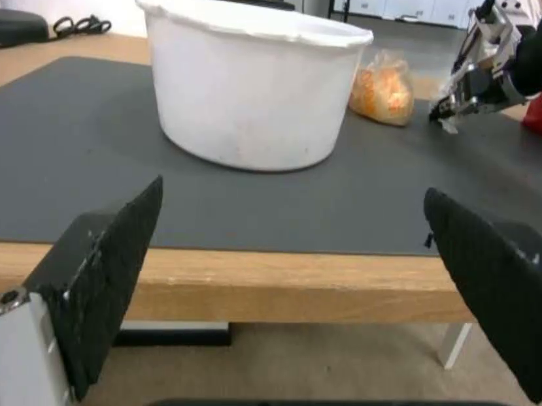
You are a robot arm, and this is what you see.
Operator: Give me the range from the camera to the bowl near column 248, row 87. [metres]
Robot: Roughly 0.248 metres from the viewpoint.
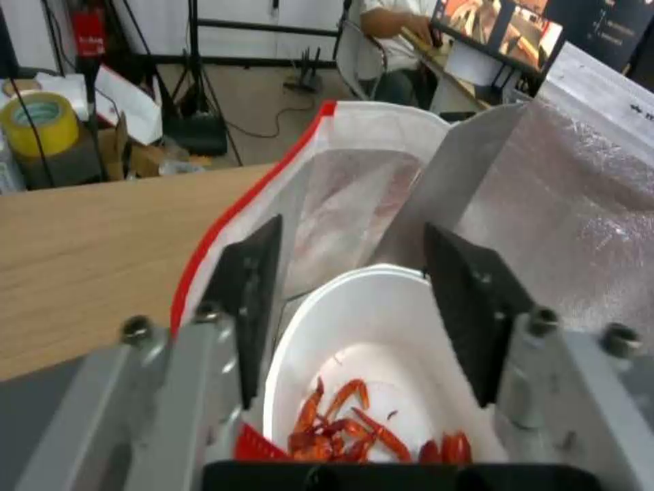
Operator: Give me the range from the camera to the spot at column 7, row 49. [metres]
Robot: Roughly 0.910 metres from the viewpoint.
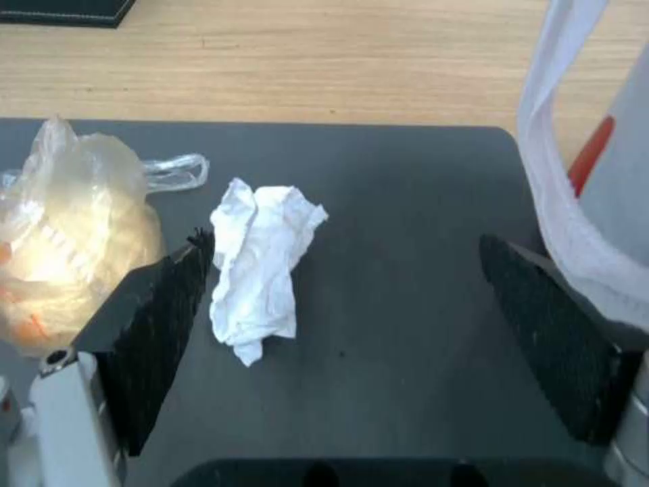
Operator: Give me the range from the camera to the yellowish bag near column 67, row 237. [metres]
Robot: Roughly 0.154 metres from the viewpoint.
